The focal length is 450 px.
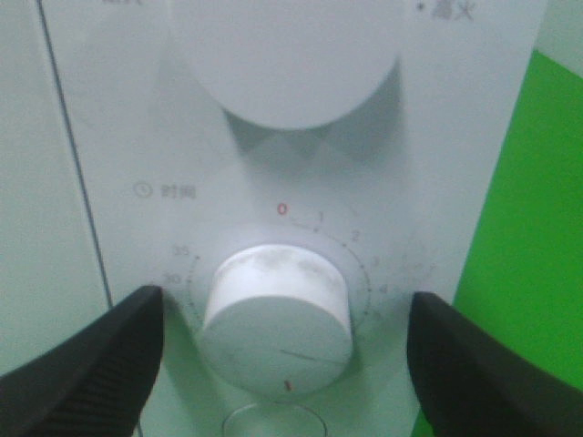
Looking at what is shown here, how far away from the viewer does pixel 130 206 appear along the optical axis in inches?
4.27

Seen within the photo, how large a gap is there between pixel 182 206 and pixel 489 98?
7.1cm

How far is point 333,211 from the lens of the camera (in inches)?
4.24

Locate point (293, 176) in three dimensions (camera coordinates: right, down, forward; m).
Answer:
(0.000, -0.006, 0.103)

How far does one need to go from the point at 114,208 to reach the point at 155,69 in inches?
1.42

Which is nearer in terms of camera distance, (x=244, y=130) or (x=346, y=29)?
(x=346, y=29)

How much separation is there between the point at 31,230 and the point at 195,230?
0.041 metres

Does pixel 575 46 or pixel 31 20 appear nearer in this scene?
pixel 31 20

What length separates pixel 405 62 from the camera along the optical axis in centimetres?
9.0

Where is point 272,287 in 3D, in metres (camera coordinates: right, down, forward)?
(-0.004, 0.019, 0.102)

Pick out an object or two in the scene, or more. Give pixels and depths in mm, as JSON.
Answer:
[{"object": "round button", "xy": [274, 423], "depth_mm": 151}]

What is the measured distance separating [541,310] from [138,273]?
0.813 feet

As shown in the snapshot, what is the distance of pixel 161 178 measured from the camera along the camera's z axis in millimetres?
104

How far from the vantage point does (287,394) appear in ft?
0.387

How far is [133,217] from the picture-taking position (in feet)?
0.361

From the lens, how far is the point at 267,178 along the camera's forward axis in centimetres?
10.3

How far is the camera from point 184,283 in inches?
4.73
